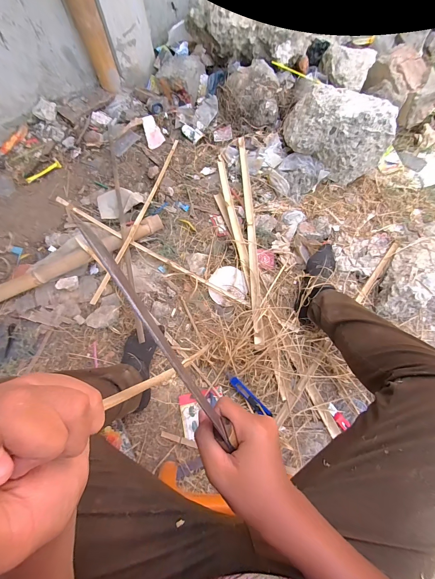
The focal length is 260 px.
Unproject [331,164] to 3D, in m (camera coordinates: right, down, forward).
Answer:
(0.387, -0.425, 0.894)

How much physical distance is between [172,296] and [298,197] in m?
0.555

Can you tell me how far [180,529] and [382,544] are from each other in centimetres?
24.7

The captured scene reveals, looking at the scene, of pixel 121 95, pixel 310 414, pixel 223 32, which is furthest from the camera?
pixel 121 95

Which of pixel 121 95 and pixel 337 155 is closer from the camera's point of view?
pixel 337 155

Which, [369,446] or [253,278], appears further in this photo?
[253,278]

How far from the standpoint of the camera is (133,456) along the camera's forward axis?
25.22 inches

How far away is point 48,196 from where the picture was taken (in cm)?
95.4

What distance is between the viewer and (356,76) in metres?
0.947

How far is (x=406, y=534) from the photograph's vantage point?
313 millimetres

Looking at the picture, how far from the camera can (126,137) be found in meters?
1.023

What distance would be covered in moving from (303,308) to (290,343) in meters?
0.107

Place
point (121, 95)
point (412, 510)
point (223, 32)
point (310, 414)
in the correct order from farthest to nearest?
point (121, 95)
point (223, 32)
point (310, 414)
point (412, 510)

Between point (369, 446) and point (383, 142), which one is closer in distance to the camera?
point (369, 446)

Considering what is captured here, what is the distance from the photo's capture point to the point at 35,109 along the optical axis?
102.1 centimetres

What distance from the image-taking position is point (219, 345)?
0.738 metres

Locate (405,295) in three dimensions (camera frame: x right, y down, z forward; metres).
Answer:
(0.514, 0.018, 0.717)

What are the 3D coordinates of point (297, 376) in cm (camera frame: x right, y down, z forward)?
(21.7, 23.8, 71.3)

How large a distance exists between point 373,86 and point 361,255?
0.651 meters

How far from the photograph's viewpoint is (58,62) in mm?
985

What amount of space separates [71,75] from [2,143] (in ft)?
1.275

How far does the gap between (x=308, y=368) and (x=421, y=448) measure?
36.5 centimetres

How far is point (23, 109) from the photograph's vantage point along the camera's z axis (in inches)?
40.18
